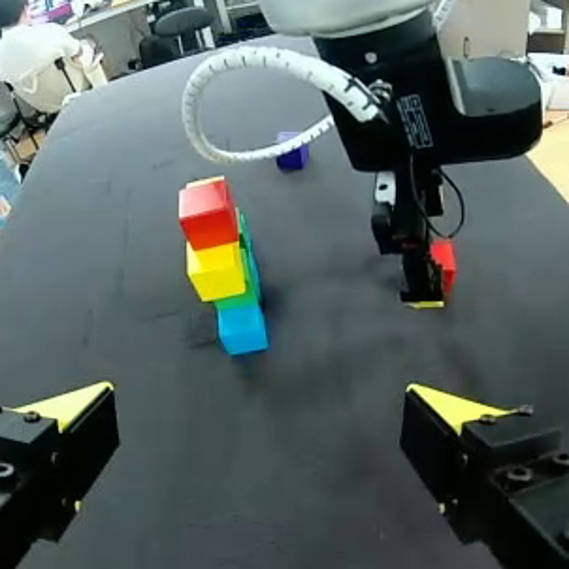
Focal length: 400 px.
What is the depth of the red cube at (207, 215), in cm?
25.5
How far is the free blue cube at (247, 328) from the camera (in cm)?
28.3
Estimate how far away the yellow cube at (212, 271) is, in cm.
25.0
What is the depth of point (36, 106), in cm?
186.7
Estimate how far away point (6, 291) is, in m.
0.40
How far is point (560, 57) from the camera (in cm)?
158.1
